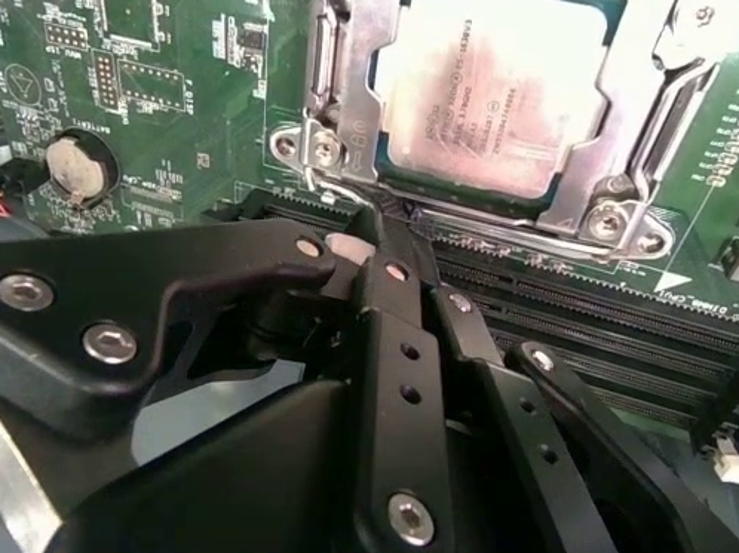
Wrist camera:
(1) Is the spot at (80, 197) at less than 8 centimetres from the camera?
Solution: No
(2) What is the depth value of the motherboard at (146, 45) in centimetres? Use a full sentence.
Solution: The depth at the motherboard at (146, 45) is 14.9 centimetres.
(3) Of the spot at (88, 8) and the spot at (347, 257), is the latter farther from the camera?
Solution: No
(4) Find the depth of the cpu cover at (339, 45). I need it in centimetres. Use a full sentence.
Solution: The cpu cover at (339, 45) has a depth from the camera of 12.9 centimetres.
